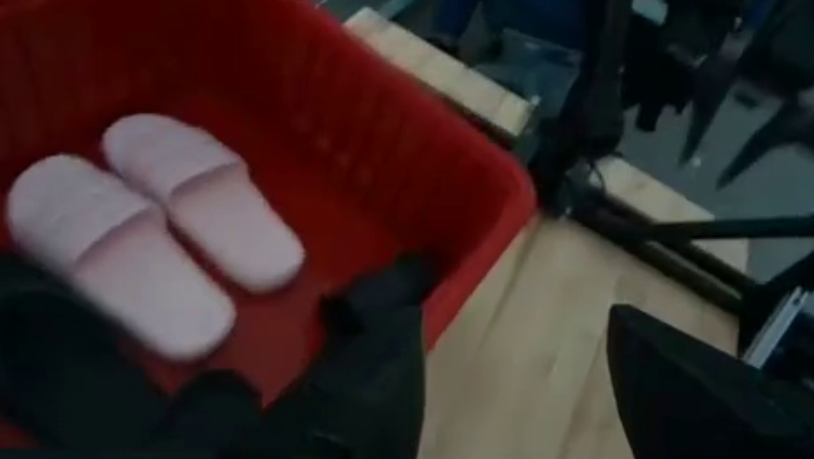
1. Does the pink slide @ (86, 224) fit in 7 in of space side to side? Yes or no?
yes
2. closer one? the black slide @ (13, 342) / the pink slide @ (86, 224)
the black slide
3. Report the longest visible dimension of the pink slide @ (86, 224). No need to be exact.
approximately 9 in
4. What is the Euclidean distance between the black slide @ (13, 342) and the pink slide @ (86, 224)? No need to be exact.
approximately 4 in
